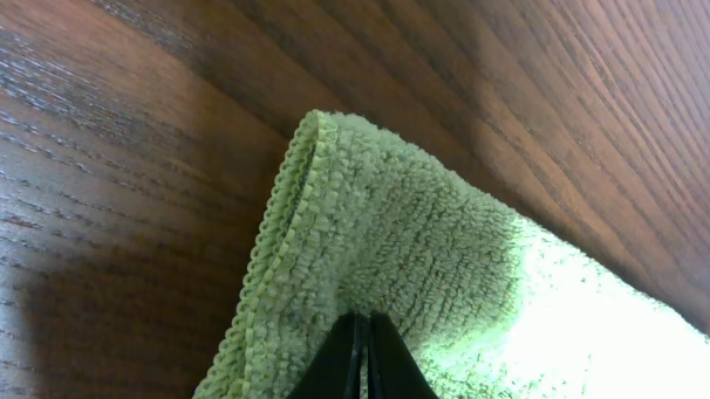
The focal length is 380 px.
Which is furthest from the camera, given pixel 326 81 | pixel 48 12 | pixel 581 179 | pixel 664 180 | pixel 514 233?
pixel 664 180

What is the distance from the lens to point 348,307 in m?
0.095

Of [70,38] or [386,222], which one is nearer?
[70,38]

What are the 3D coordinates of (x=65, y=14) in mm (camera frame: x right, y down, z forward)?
(-47, -30, 62)

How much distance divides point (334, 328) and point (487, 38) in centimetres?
9.0

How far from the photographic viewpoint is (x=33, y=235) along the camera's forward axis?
0.214 feet

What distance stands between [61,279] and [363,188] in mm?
61

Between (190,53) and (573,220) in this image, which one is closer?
(190,53)

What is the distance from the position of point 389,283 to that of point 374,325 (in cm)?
1.6

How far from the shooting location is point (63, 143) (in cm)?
6.5

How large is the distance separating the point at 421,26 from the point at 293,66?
37 millimetres

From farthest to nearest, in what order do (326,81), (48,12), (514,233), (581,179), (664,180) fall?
(664,180) > (581,179) > (514,233) > (326,81) > (48,12)

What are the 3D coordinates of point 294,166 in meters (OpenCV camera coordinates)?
(-0.013, -0.007, 0.083)

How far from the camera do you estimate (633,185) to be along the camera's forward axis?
167 millimetres

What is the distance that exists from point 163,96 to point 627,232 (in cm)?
19.4

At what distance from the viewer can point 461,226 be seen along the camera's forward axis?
0.105 meters

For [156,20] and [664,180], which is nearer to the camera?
[156,20]

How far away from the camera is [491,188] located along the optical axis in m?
0.121

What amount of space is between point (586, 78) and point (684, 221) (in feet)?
0.428

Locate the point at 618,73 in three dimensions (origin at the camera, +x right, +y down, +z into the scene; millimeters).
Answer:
(103, -49, 146)

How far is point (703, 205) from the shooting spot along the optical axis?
21.3cm

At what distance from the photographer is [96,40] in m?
0.065

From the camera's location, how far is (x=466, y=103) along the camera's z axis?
0.359ft
